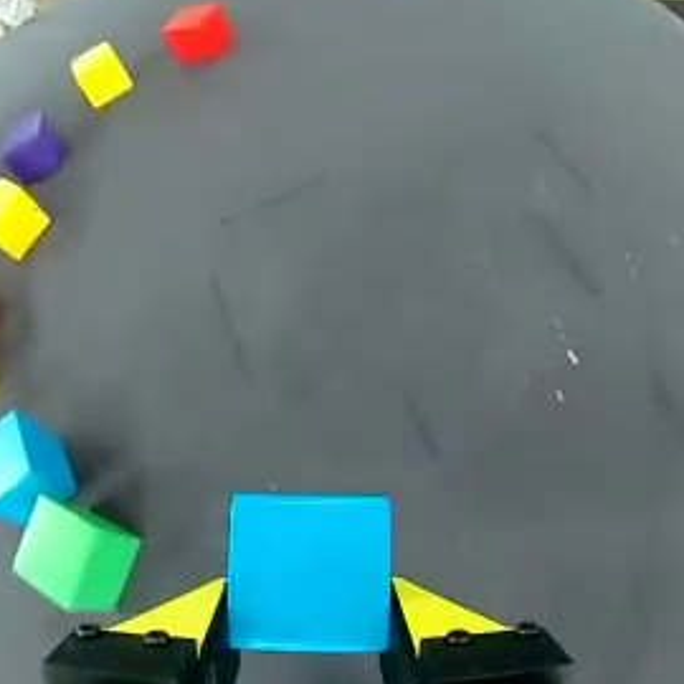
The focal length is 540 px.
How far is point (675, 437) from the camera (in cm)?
15.7
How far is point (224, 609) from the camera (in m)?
0.095
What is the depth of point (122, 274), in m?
0.234
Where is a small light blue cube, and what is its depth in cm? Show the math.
Position in the image: (310, 573)
Opposite edges: (229, 572), (391, 572)
Apparent span = 391 - 229 = 162 px
Real span: about 3.0 cm
Distance = focal length * real span / apparent span = 540 * 3.0 / 162 = 10.0 cm
